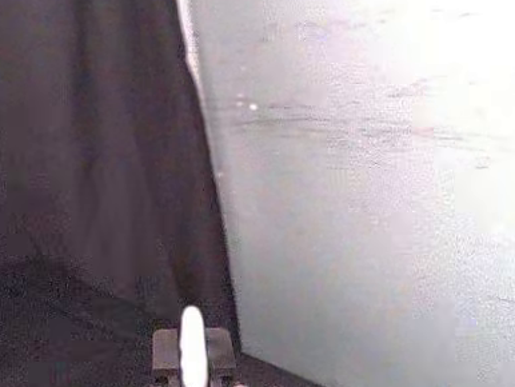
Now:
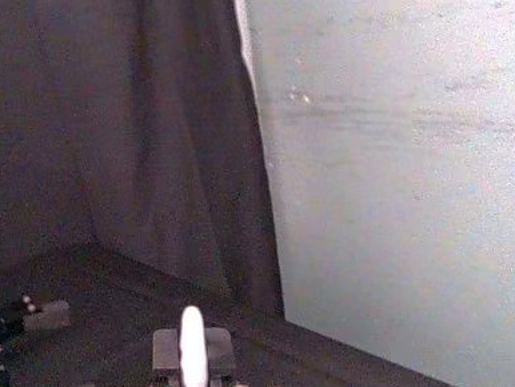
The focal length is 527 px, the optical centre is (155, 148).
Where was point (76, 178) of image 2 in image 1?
[16, 193]
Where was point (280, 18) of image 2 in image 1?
[224, 23]
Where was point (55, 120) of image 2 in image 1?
out of view
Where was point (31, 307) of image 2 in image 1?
out of view
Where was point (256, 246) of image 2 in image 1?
[206, 258]
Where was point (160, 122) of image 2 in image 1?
[104, 132]
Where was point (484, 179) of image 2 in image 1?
[429, 188]
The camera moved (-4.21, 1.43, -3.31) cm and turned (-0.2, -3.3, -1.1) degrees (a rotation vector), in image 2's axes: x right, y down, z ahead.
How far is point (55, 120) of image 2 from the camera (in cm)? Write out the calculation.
Match in image 1: out of view, so can't triangulate
Depth by eye ≈ 82.6 cm
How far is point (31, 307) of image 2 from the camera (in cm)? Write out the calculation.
Match in image 1: out of view, so can't triangulate
Depth by eye ≈ 39.4 cm
